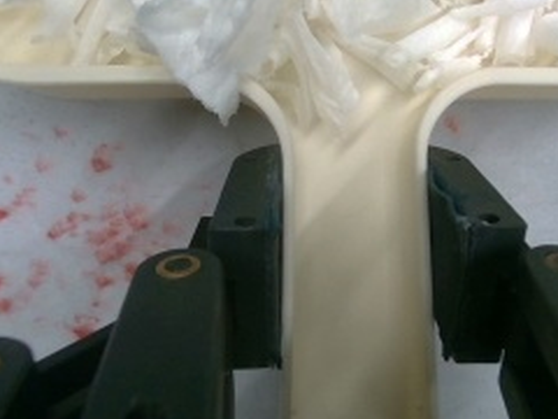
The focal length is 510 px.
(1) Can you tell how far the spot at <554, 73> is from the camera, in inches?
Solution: 3.2 inches
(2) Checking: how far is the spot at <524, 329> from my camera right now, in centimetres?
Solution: 6.3 centimetres
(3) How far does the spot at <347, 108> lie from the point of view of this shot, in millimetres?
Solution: 90 millimetres
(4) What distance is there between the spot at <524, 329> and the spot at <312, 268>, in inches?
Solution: 1.5 inches
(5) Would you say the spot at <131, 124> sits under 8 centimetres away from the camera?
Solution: no
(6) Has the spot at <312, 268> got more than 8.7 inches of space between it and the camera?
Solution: no
